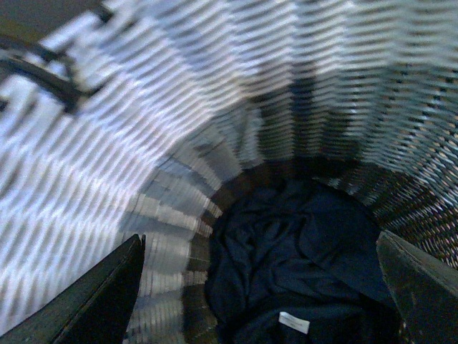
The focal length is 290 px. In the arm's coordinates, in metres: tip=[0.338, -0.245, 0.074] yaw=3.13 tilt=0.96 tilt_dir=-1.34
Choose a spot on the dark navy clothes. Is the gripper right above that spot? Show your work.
Dark navy clothes: at (300, 266)
Going straight down, the gripper lands at: (307, 279)
Error right in the picture ≈ -0.006 m
Error up in the picture ≈ 0.016 m
Picture right, in the arm's axes = (cos(yaw), sin(yaw)) = (cos(3.13), sin(3.13)) = (-1.000, 0.012)
Picture up, in the arm's axes = (-sin(yaw), cos(yaw)) = (-0.012, -1.000)
Move = error right * picture right + error up * picture up = -0.006 * (-1.000, 0.012) + 0.016 * (-0.012, -1.000) = (0.006, -0.016) m
Target = tip + move = (0.338, -0.245) + (0.006, -0.016) = (0.344, -0.261) m
Distance to move = sqrt(0.006^2 + (-0.016)^2) = 0.017 m
Lined up (within 0.02 m)? 0.017 < 0.02, so yes
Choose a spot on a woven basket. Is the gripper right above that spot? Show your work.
Woven basket: at (129, 143)
Going straight down, the gripper lands at: (307, 279)
Error right in the picture ≈ -0.106 m
Error up in the picture ≈ 0.085 m
Picture right, in the arm's axes = (cos(yaw), sin(yaw)) = (cos(3.13), sin(3.13)) = (-1.000, 0.012)
Picture up, in the arm's axes = (-sin(yaw), cos(yaw)) = (-0.012, -1.000)
Move = error right * picture right + error up * picture up = -0.106 * (-1.000, 0.012) + 0.085 * (-0.012, -1.000) = (0.105, -0.086) m
Target = tip + move = (0.338, -0.245) + (0.105, -0.086) = (0.443, -0.331) m
Distance to move = sqrt(0.105^2 + (-0.086)^2) = 0.136 m
Lined up (within 0.02 m)? 0.136 >= 0.02, so no
